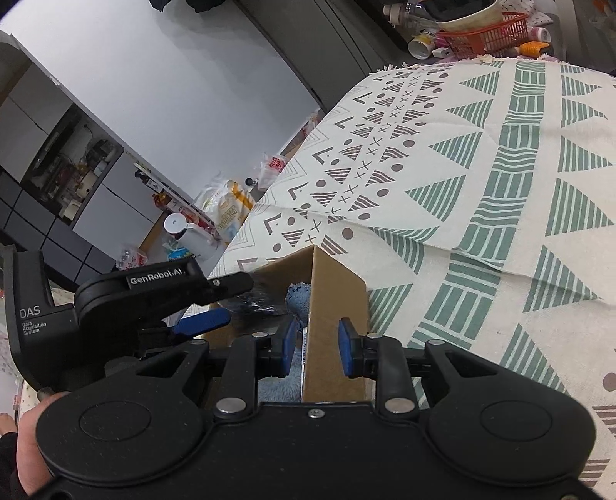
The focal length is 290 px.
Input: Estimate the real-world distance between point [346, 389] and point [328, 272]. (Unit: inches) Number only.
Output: 3.8
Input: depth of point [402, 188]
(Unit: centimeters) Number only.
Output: 35.1
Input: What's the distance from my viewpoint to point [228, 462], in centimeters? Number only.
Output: 3.9
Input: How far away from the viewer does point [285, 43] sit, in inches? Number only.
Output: 48.4
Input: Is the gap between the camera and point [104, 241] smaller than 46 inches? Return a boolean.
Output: false
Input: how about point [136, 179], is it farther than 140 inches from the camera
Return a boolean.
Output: false
